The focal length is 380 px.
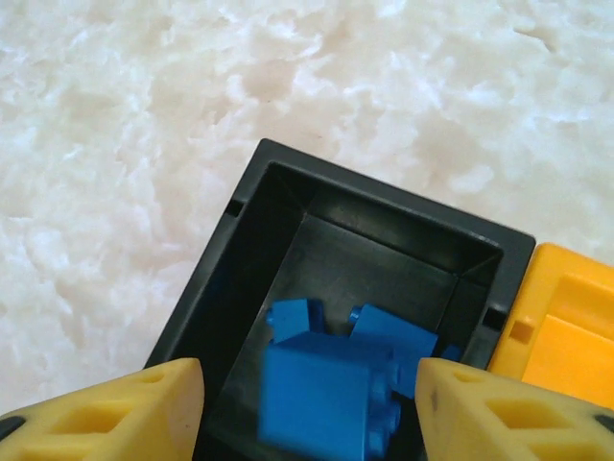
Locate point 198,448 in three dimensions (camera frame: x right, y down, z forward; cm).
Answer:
(-6.0, 11.8, 20.7)

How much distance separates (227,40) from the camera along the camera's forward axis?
0.933 feet

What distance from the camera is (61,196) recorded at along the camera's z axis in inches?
11.08

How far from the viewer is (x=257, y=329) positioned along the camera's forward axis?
0.229m

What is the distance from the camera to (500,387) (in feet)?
0.240

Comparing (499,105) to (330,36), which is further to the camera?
(330,36)

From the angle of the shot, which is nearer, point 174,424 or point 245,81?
point 174,424

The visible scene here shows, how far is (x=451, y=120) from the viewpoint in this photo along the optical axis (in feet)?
0.778

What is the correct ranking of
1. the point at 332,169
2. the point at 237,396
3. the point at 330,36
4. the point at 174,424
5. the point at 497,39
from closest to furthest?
the point at 174,424, the point at 332,169, the point at 237,396, the point at 497,39, the point at 330,36

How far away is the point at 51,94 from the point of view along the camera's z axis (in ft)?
1.006

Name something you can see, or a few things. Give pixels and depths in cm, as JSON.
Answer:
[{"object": "blue brick", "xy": [323, 403], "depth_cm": 13.0}, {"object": "black bin", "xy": [225, 254], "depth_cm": 16.4}, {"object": "blue legos", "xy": [393, 336], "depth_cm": 18.3}]

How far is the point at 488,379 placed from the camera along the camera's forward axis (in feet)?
0.251

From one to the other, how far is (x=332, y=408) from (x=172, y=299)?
153 millimetres

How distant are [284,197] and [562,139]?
0.555ft

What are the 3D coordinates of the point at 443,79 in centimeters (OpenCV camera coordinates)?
(8.9, -10.1, 24.4)

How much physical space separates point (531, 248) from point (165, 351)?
0.491 ft

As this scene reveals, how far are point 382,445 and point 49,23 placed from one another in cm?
40.9

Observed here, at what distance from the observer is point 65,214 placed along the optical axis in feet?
0.909
